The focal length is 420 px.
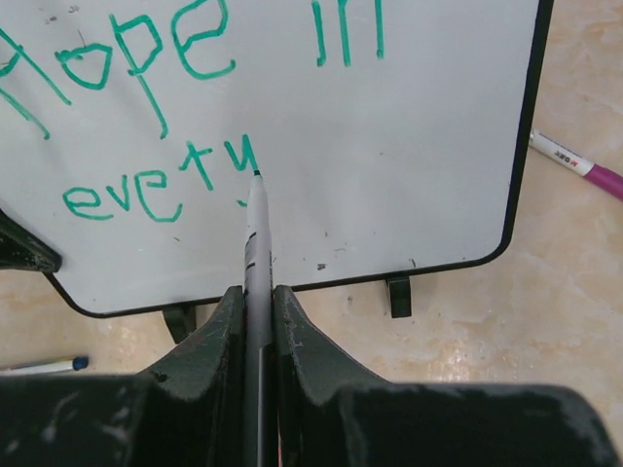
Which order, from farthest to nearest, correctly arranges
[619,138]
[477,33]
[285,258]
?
[619,138], [285,258], [477,33]

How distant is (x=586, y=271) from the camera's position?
290 mm

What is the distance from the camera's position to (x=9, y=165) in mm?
216

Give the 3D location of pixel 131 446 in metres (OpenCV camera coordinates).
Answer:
(-0.013, 0.016, 0.029)

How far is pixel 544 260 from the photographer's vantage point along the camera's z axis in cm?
29.4

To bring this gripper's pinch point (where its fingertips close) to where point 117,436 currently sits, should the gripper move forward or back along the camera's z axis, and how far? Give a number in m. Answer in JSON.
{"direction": "back", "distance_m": 0.118}

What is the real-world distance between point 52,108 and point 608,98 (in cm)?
35.2

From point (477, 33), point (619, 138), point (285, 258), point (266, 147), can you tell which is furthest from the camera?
point (619, 138)

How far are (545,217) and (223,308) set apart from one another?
26.3 centimetres

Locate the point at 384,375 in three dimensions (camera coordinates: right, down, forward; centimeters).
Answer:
(4.9, 9.7, 29.2)

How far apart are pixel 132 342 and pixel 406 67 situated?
268mm

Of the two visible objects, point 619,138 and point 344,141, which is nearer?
point 344,141

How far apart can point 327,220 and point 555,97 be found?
0.192 m

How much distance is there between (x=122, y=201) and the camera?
23.6cm

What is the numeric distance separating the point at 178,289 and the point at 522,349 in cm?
23.3

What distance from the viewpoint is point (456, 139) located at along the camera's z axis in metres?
0.225

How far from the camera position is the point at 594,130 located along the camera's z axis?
0.304 m

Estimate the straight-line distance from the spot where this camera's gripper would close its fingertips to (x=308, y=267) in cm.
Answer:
13.1

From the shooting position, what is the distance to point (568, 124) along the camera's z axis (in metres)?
0.307

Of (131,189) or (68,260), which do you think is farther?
(68,260)

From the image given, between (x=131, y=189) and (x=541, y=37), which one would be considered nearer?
(x=541, y=37)

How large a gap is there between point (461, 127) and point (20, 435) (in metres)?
0.226

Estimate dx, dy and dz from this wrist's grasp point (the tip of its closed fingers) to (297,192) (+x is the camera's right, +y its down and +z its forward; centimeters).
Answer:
(0.9, -4.5, 9.2)

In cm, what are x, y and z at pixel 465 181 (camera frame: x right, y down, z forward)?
(8.5, -2.9, 24.2)

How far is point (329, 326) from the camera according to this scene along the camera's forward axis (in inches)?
11.85

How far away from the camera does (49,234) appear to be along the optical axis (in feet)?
0.811

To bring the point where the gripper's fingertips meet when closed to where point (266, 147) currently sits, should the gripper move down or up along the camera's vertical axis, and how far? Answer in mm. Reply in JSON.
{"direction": "up", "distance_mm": 67}
